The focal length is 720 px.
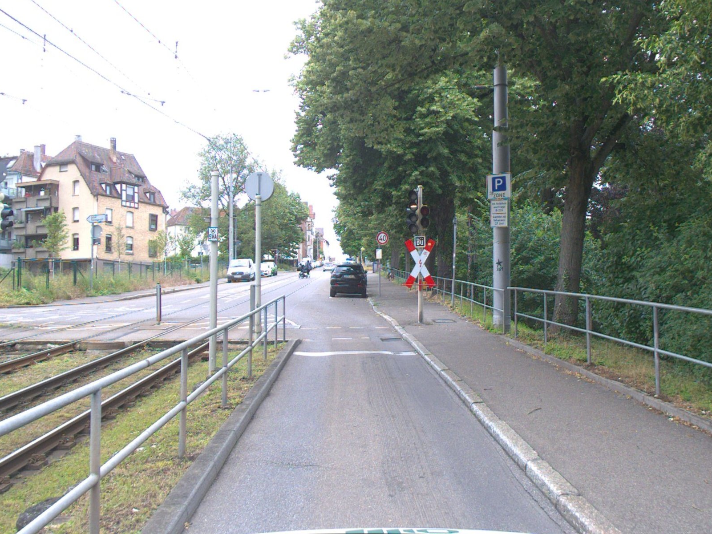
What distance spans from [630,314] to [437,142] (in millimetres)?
14331

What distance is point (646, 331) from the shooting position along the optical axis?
1152cm

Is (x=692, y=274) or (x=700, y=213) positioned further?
(x=700, y=213)

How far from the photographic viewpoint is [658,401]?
23.3ft

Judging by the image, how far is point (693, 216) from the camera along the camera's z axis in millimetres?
9530

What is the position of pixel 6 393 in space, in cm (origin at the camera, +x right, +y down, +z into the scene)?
(-550, 190, 1141)

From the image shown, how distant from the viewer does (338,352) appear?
13.6m

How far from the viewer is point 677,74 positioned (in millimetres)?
7028

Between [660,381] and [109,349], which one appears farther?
[109,349]

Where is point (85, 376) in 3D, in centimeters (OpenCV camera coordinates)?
(-471, 181, 1259)

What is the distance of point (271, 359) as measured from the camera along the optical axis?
11.6 m

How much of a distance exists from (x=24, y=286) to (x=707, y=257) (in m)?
28.7

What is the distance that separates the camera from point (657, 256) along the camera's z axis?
9.84 meters

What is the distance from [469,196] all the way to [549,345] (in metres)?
14.9

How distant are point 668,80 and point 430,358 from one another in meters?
6.25

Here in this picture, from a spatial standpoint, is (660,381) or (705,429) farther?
(660,381)

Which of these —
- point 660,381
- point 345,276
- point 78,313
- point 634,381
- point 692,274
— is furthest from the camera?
point 345,276

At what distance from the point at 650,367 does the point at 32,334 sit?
14.8 m

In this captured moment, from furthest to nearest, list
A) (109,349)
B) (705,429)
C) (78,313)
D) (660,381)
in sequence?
1. (78,313)
2. (109,349)
3. (660,381)
4. (705,429)

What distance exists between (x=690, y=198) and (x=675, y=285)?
12.0ft

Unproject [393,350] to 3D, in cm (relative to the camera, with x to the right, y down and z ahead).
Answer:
(73, 154, 1388)

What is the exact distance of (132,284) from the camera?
133ft

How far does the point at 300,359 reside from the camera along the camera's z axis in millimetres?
12395
